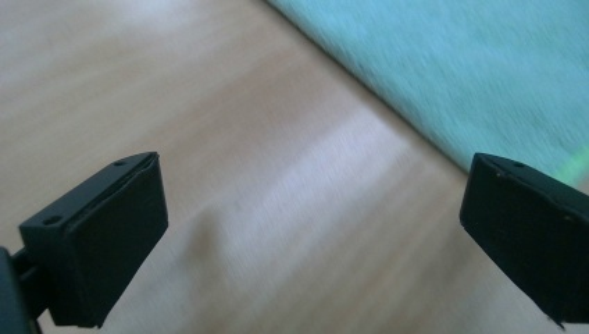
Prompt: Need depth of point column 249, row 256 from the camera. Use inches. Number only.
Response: 4.3

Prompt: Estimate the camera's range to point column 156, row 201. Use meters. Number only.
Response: 0.080

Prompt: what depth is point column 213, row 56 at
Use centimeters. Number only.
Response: 14.7

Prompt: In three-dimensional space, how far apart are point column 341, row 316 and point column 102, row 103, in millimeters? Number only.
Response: 135

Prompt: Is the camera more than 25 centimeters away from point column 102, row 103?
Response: no

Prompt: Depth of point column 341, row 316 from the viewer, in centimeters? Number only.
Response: 10.1

